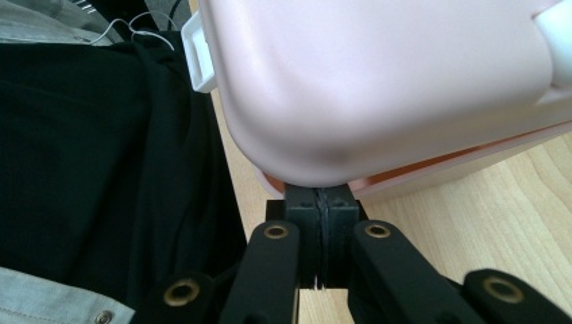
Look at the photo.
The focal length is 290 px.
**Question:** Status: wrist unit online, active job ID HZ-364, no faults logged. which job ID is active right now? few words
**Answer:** Job ID HZ-364

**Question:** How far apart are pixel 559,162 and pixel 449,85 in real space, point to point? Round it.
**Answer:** 8 in

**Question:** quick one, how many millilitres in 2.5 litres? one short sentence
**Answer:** 2.5 litres is 2500 millilitres.

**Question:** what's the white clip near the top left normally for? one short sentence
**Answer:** It looks like a latch, normally used to hold a lid closed.

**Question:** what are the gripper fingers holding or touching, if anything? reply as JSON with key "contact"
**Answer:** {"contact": "edge of the pink box lid"}

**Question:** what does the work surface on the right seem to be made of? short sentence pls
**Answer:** It seems to be light wood or a wood-effect laminate.

